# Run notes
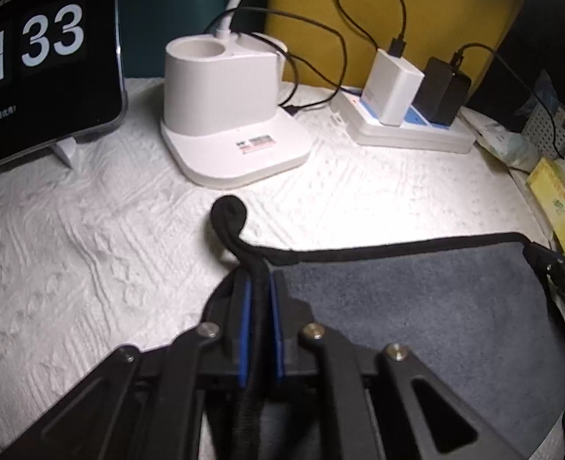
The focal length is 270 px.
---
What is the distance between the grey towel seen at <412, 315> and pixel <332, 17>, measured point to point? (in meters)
0.257
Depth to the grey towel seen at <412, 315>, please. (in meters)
0.125
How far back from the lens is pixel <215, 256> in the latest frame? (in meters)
0.135
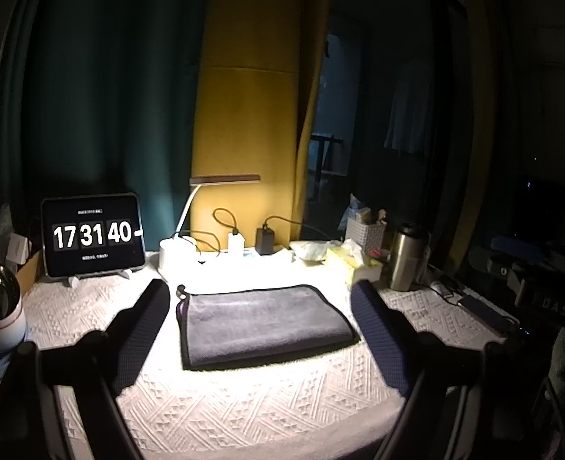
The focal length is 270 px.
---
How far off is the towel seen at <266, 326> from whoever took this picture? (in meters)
0.460
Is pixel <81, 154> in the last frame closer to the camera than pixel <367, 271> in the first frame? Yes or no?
no
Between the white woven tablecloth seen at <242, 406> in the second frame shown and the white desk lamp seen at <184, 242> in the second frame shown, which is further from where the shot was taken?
white desk lamp
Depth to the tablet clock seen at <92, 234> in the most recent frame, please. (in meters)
0.488
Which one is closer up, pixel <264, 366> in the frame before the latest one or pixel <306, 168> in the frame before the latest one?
pixel <264, 366> in the frame before the latest one
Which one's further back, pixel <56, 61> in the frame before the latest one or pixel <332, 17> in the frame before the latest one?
pixel <332, 17> in the frame before the latest one
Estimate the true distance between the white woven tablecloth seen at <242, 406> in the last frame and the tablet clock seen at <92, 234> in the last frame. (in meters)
0.474
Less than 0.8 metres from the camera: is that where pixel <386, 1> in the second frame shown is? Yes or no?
no
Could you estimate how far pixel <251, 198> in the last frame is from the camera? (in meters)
0.682
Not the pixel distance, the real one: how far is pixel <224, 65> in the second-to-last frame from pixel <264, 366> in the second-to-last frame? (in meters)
0.163
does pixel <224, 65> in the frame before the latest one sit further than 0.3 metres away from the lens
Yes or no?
no
